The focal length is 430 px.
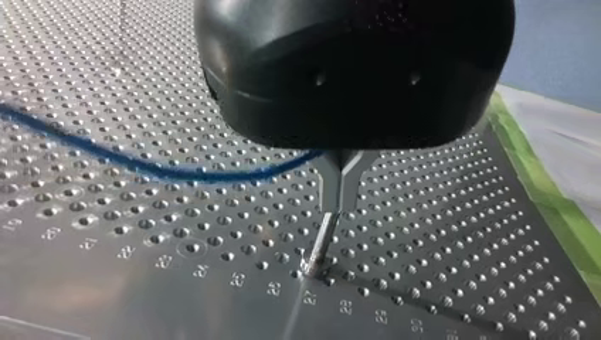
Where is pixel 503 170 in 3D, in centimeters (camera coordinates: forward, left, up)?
(43.9, -20.2, 1.3)

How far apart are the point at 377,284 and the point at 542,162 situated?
0.336 m

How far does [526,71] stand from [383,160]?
0.685m

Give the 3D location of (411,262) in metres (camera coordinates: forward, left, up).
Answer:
(0.278, -0.069, -0.051)

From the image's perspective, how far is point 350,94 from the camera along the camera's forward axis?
0.082 m

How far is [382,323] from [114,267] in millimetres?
141

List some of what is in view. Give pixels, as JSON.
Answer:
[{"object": "forked clip", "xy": [340, 173]}]

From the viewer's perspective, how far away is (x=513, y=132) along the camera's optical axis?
0.549m

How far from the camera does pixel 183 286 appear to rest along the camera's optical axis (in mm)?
217

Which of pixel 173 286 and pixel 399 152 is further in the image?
pixel 399 152

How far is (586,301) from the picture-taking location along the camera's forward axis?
0.948 ft

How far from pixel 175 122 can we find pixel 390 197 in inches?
7.42

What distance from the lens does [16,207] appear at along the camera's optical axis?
23.5cm

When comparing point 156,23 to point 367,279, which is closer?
point 367,279

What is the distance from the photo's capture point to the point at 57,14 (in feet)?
1.656

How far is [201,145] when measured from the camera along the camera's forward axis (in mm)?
339

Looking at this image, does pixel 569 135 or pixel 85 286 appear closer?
pixel 85 286

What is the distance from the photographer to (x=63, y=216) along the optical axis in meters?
0.239
